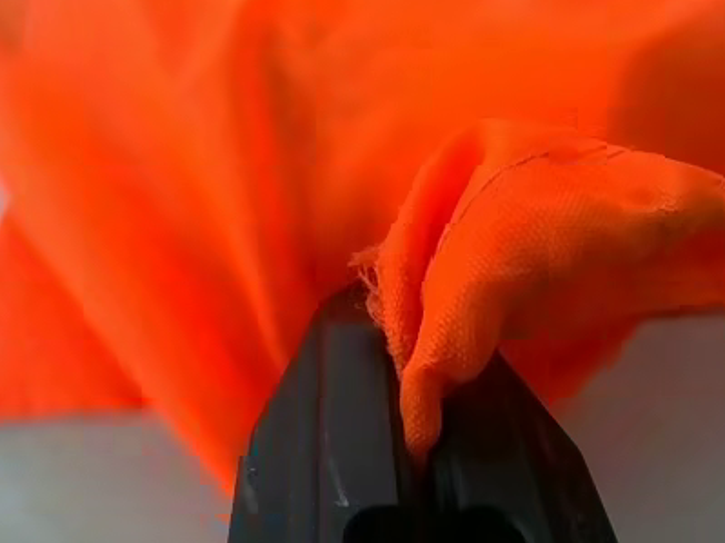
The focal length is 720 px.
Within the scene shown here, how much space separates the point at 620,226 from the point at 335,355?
0.030m

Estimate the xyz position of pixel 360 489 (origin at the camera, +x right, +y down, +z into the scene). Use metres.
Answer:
(0.000, 0.018, 0.059)

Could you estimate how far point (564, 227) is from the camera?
2.65 inches

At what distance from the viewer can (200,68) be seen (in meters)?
0.116

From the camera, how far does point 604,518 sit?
64mm

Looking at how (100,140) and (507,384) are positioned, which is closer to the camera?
(507,384)

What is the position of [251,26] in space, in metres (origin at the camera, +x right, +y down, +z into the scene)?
(-0.019, -0.042, 0.120)

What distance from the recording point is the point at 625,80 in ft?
0.359

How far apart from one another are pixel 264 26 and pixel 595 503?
0.092 metres

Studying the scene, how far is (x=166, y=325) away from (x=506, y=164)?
5.4 cm

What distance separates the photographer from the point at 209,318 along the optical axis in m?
0.100

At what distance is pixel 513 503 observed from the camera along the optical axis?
0.061 meters

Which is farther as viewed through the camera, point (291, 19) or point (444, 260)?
point (291, 19)

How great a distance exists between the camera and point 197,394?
0.323ft

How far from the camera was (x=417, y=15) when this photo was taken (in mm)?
122

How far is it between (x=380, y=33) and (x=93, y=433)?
0.261 ft

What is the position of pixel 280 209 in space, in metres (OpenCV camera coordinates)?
(-0.012, -0.009, 0.103)

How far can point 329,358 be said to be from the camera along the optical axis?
68 mm

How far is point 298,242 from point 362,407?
0.135 ft

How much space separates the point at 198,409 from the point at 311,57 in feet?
0.197

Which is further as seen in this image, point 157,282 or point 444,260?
point 157,282
